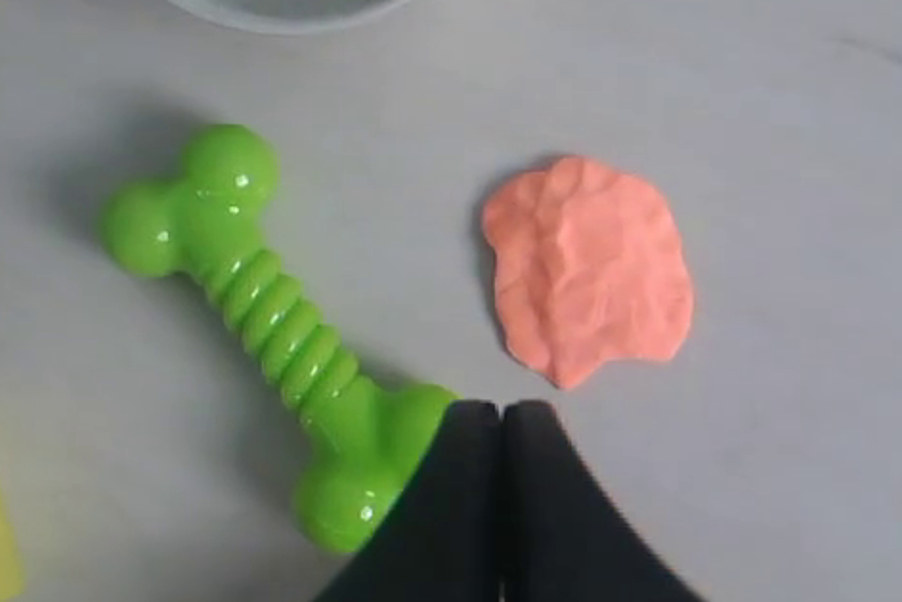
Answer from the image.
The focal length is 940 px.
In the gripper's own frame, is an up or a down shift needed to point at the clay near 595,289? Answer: down
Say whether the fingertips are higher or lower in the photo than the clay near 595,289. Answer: lower
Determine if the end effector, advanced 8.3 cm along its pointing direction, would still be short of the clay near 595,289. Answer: yes
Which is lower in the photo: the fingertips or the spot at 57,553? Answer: the spot at 57,553
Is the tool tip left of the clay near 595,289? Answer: yes
